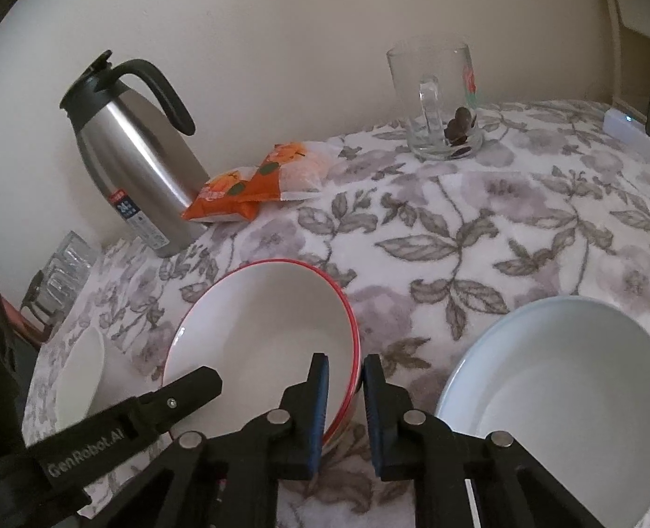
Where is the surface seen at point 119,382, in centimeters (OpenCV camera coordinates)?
(-17.4, 9.4, 17.9)

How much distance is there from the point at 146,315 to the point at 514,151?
0.441 metres

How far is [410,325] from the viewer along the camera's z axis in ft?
0.548

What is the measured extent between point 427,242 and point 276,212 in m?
0.164

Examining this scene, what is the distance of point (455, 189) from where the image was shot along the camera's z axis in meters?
0.225

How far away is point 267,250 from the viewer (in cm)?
26.5

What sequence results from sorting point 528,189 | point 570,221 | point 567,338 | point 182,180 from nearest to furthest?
1. point 567,338
2. point 570,221
3. point 528,189
4. point 182,180

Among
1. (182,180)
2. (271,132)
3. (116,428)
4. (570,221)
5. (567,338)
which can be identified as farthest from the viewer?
(271,132)

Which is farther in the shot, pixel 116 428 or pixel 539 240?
pixel 539 240

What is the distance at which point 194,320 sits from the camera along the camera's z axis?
0.160 meters

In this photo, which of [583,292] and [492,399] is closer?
[492,399]

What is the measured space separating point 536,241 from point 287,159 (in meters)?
0.240

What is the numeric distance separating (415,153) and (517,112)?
7.10 inches

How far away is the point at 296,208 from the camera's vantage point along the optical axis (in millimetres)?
289

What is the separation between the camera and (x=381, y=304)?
18.4 centimetres

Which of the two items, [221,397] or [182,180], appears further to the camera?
[182,180]

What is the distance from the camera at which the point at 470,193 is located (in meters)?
0.216

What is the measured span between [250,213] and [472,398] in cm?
26.7

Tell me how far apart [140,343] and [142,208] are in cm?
15.4

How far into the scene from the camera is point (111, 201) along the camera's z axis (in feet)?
0.905

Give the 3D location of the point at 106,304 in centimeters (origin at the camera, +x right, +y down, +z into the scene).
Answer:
(-34.9, 5.5, 35.8)

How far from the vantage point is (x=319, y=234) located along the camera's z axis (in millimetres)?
251

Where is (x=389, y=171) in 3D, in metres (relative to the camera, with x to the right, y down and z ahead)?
(0.064, -0.095, 0.278)
